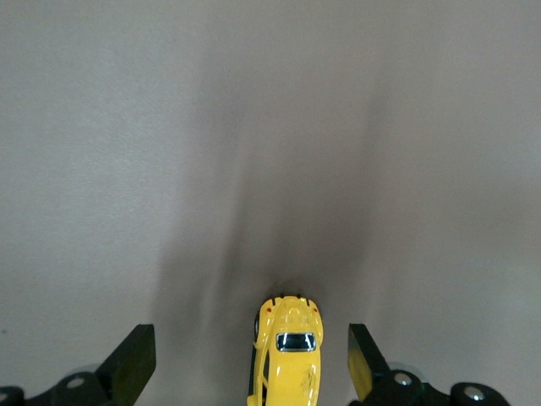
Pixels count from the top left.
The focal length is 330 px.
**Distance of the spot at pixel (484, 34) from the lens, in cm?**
24.8

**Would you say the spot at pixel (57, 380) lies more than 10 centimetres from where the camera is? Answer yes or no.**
Yes.

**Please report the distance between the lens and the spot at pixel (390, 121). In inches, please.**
9.4

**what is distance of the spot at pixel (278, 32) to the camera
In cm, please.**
21.6

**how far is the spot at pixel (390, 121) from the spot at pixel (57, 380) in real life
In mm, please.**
287

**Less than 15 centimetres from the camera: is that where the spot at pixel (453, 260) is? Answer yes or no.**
No.

